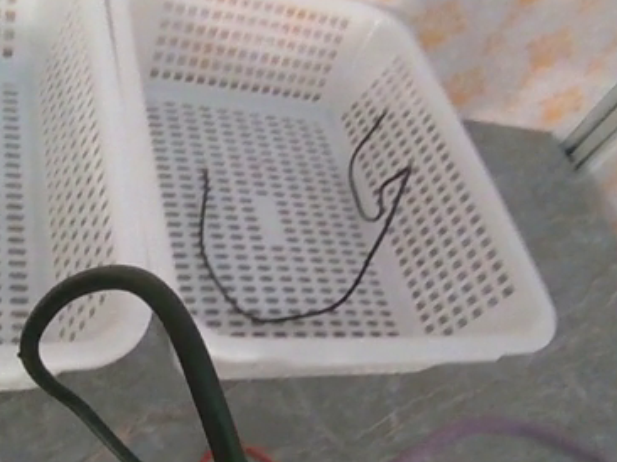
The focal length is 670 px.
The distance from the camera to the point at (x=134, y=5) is 513 millimeters.
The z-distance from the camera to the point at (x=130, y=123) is 389 millimeters.
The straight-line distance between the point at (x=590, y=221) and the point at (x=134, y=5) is 515 millimeters.
